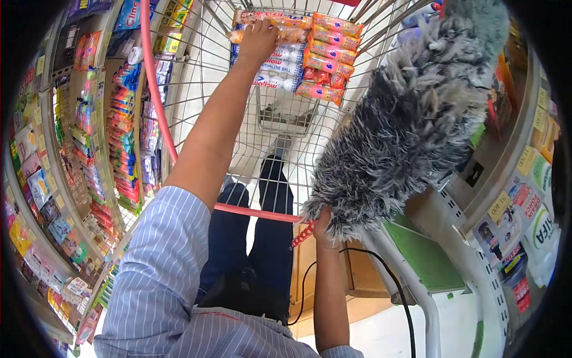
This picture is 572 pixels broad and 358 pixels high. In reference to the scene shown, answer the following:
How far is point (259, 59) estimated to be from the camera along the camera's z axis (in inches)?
12.64

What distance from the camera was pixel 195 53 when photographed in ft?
2.37

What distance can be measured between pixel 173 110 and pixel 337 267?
1.05 meters

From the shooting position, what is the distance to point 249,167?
34.02 inches

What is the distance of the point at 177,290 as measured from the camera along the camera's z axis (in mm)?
119

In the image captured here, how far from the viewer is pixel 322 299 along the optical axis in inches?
11.57

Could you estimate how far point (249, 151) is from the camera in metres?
0.93

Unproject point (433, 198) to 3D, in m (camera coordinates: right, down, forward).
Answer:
(0.619, 0.073, 0.585)

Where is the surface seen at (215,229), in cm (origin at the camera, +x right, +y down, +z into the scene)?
(-20.4, 13.7, 48.8)

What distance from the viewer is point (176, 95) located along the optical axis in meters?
0.79

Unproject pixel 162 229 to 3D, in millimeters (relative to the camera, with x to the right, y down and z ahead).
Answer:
(-113, 43, 136)

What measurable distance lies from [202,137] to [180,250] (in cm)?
12.4

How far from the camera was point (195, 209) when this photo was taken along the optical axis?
0.17m

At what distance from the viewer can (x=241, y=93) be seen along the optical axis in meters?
0.26

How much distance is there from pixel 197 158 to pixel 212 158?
1.7 cm
